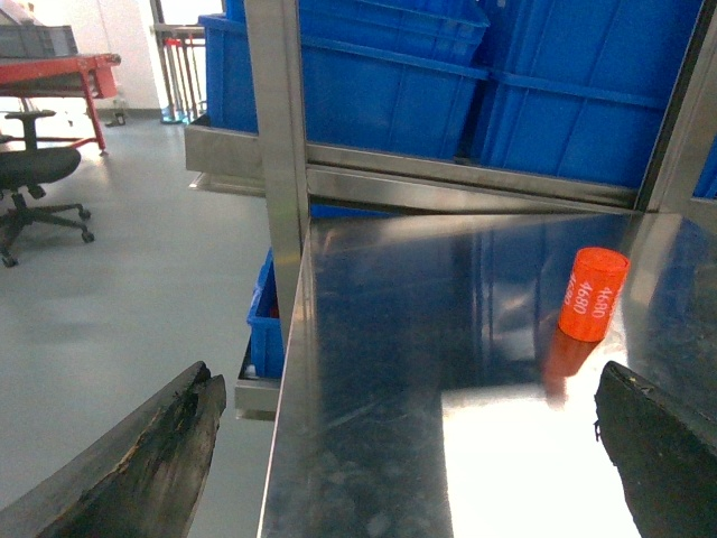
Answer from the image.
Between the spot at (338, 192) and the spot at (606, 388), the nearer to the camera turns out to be the spot at (606, 388).
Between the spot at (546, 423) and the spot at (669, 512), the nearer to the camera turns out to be the spot at (669, 512).
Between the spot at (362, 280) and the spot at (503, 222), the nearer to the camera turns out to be the spot at (362, 280).
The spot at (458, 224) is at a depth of 69.6 cm.
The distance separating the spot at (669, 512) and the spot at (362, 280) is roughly 47.6 cm.
